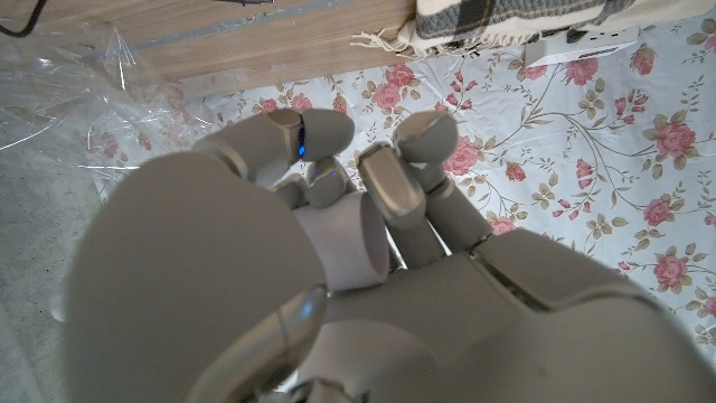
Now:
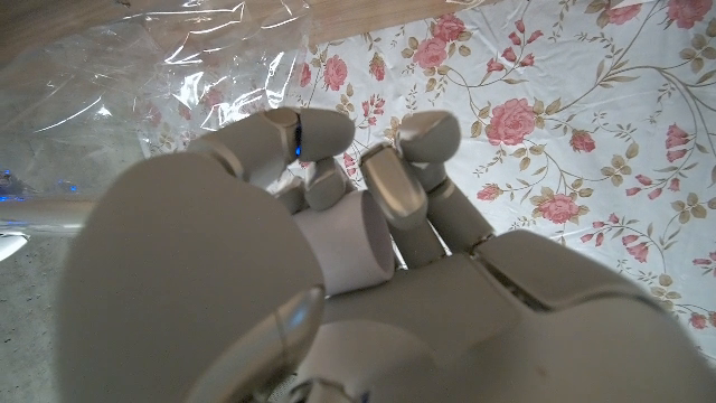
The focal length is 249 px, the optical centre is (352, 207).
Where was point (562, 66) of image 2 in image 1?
[494, 110]
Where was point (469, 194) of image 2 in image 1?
hidden
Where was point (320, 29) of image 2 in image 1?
[287, 71]
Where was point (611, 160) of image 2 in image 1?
[538, 188]
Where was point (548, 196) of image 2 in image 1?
[492, 219]
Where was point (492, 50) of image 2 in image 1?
[438, 95]
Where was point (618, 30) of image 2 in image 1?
[532, 84]
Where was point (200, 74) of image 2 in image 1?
[164, 106]
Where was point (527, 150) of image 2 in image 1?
[472, 180]
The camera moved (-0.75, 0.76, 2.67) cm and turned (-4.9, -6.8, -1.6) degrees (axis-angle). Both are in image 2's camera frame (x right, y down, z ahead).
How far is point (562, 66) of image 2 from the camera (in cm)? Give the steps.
Match in image 1: (494, 110)
Lens distortion: small, but non-square pixels can throw off triangulation
Depth ≈ 43.1 cm
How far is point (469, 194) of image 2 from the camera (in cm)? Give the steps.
Match in image 1: hidden, so can't triangulate
Depth ≈ 53.6 cm
